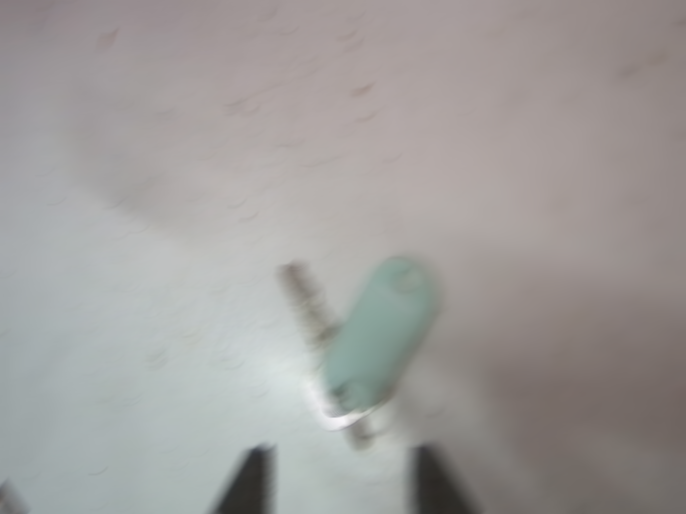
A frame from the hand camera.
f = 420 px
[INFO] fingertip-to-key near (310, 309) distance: 2.2 inches
